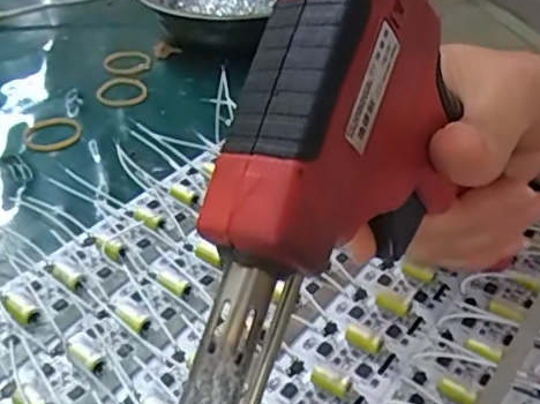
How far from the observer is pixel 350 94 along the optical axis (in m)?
0.162

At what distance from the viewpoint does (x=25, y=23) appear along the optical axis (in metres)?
0.492

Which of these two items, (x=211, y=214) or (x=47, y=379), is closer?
(x=211, y=214)

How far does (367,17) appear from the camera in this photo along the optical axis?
0.537ft

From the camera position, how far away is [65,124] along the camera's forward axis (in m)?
0.364

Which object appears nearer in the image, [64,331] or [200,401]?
[200,401]

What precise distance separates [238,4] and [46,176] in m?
0.205

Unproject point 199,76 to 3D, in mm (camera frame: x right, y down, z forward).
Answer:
(-44, -77, 408)

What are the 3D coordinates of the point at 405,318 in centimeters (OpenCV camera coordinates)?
(5.1, 4.3, 25.8)

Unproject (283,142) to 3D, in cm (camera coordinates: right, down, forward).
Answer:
(0.3, -1.4, 15.4)

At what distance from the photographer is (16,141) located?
345mm

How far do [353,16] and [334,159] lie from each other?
0.035m

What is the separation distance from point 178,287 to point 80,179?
0.091 metres

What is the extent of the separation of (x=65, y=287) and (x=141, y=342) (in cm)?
4.0

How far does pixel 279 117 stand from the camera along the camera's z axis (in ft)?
0.514

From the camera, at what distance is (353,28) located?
0.162m

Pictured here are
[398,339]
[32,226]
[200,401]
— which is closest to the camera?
[200,401]

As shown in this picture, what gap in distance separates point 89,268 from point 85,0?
299mm

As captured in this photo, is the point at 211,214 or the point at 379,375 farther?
the point at 379,375

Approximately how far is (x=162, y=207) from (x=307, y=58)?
0.159m

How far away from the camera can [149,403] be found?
213 mm

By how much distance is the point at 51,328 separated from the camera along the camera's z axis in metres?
0.242

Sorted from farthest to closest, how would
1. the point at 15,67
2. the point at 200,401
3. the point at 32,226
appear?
the point at 15,67 > the point at 32,226 > the point at 200,401
